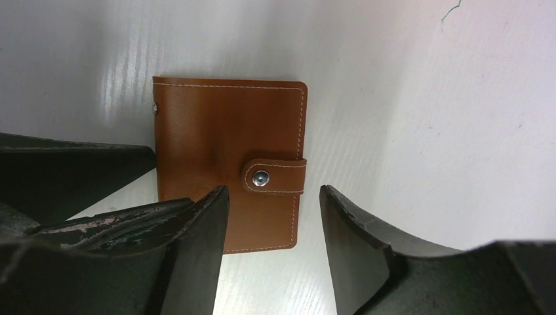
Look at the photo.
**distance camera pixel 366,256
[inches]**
3.0

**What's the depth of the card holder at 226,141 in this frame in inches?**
6.1

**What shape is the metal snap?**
Round

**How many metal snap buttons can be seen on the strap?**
There is one metal snap button.

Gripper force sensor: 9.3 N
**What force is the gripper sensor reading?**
The gripper force sensor reads 9.3 N.

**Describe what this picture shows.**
A brown wallet with pale stitching lies on a pale, shiny surface, with black gripper parts reaching in from the left and bottom.

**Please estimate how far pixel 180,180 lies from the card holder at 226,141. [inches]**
1.3

